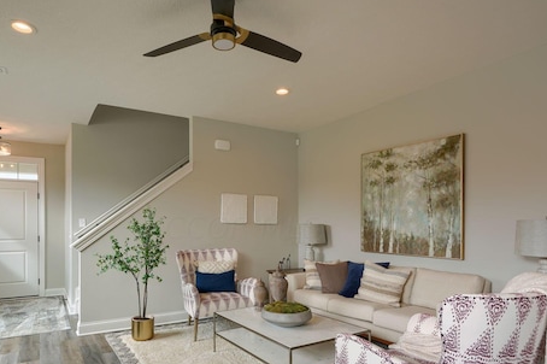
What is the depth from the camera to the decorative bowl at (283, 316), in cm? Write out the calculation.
Opposite edges: (261, 314), (311, 314)
Real size across the line of sight ~ 40.0 cm
Size in pixels = 311 - 261 = 50 px
Focal length ~ 360 px
Distance = focal length * real size / size in pixels = 360 * 40.0 / 50 = 288.0 cm
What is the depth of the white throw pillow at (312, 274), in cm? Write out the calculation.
Opposite edges: (311, 260), (313, 289)
Real size across the line of sight ~ 34.9 cm
Size in pixels = sqrt((313 - 311)**2 + (289 - 260)**2) = 29 px
Distance = focal length * real size / size in pixels = 360 * 34.9 / 29 = 433.2 cm
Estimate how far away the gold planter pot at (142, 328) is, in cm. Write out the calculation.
Opposite edges: (142, 317), (142, 341)
Real size across the line of sight ~ 25.6 cm
Size in pixels = 341 - 317 = 24 px
Distance = focal length * real size / size in pixels = 360 * 25.6 / 24 = 384.0 cm
